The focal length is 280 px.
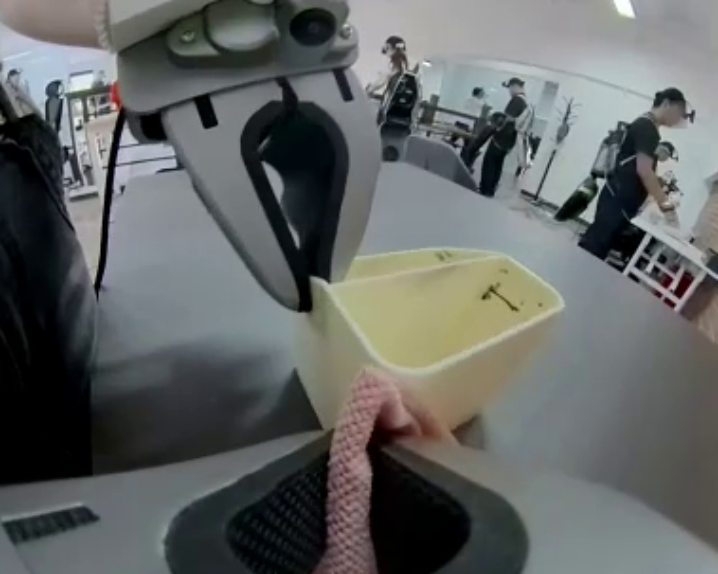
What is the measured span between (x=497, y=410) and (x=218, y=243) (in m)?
0.347

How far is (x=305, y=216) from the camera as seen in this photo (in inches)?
5.70

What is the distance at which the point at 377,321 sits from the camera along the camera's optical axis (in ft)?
0.505

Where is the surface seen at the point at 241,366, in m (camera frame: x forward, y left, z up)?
(0.199, 0.087, -0.059)

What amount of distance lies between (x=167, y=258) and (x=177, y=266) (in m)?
0.023

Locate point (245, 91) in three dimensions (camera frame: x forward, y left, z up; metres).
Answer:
(0.097, 0.045, 0.078)

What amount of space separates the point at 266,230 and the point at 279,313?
15.3cm

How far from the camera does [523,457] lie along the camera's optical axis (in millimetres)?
168

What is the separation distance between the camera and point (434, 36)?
4.318m

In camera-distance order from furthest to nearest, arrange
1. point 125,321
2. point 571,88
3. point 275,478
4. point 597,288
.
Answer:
point 571,88 → point 597,288 → point 125,321 → point 275,478

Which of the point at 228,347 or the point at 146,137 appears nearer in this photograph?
the point at 146,137

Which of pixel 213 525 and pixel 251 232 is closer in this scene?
pixel 213 525

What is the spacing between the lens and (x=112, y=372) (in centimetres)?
16.7

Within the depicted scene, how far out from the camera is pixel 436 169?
1.251m

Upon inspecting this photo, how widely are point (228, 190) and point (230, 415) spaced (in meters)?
0.140

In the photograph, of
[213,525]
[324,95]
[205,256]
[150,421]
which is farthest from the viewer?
[205,256]

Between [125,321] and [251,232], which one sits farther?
[125,321]

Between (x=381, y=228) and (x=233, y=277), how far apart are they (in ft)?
0.804

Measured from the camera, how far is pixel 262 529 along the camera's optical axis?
2.06 inches

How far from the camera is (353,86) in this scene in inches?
4.74

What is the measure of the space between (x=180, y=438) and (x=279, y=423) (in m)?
0.062

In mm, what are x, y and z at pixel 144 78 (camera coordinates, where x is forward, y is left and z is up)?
(74, 76, 75)

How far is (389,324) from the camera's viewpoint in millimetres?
160
